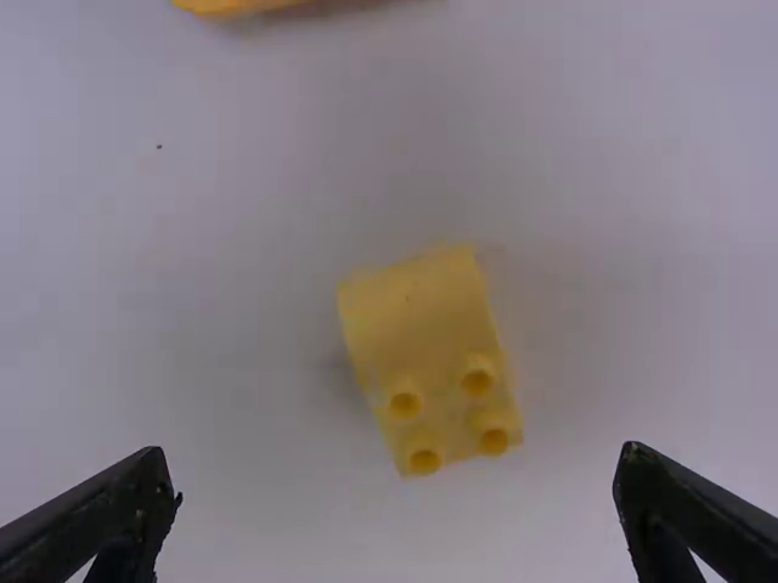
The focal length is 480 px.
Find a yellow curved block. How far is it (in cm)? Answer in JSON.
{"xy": [419, 316], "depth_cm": 10.0}
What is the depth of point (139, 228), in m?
0.107
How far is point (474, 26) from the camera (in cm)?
9.4
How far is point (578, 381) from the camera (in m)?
0.129
